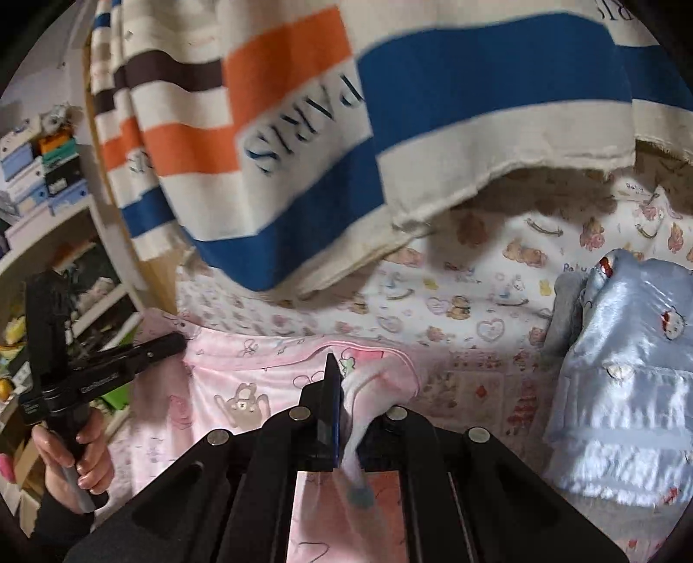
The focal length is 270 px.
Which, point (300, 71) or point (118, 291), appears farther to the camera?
point (118, 291)

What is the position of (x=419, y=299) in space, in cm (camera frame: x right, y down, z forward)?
(8.5, 0.8, 30.4)

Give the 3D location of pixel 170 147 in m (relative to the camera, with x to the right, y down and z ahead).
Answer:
(-0.195, -0.160, 0.213)

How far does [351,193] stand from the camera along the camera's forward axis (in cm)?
24.3

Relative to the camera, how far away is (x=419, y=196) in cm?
14.5

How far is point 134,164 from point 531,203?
52.1 cm

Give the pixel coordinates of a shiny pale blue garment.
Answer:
(624, 368)

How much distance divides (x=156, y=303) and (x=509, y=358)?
4.647 ft

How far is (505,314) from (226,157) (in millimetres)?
354

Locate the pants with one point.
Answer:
(243, 389)

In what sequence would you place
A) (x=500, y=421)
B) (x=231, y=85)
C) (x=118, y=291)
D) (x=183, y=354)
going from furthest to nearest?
1. (x=118, y=291)
2. (x=183, y=354)
3. (x=500, y=421)
4. (x=231, y=85)

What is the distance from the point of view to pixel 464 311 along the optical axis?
0.285 meters

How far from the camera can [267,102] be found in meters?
0.163

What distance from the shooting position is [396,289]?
1.016ft

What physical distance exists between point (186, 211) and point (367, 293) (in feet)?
0.789

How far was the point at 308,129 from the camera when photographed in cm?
19.4

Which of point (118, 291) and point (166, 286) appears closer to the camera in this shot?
point (118, 291)

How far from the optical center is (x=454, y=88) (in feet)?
0.358

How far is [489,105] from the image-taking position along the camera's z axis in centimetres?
11.7
